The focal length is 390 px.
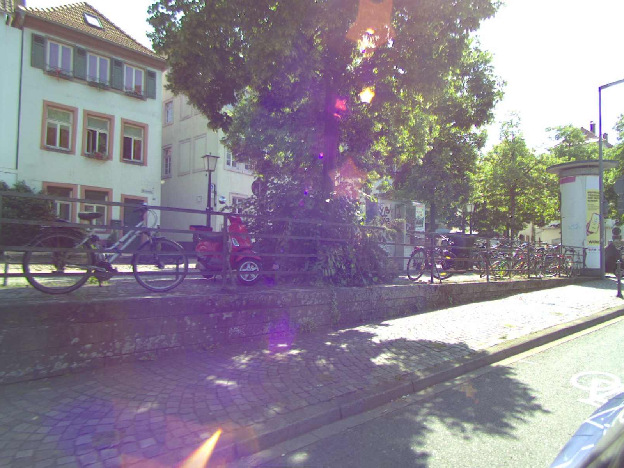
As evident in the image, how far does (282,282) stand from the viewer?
6493mm

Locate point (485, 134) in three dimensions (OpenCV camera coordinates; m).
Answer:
(8.12, -4.50, 18.73)

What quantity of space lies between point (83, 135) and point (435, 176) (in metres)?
16.0

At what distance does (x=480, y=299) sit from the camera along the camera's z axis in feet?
29.8

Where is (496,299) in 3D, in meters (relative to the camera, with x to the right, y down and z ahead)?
(4.20, 1.45, 9.18)

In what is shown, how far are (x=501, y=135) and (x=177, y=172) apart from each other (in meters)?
20.5

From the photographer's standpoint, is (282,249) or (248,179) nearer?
(282,249)

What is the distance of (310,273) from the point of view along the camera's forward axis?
651 centimetres

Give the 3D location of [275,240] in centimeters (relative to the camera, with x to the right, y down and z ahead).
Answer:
(-66, 11, 705)

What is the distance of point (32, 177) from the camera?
48.8 ft

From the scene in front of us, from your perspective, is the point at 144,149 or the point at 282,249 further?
the point at 144,149

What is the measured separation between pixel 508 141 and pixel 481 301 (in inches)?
750

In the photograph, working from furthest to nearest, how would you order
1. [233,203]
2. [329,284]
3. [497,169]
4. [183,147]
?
[183,147] > [497,169] > [233,203] > [329,284]

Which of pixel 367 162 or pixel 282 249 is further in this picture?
pixel 367 162

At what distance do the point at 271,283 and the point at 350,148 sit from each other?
445 cm

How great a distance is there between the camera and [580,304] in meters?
8.63

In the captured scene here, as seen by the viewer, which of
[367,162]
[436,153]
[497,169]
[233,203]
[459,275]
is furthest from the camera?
[497,169]

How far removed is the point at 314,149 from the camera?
800 centimetres

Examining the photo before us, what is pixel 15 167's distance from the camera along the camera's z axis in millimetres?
14466

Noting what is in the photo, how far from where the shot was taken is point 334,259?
21.8 ft

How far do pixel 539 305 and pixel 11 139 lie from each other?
1823cm

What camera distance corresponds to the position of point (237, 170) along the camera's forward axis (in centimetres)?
2316

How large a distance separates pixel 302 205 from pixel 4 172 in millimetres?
13812
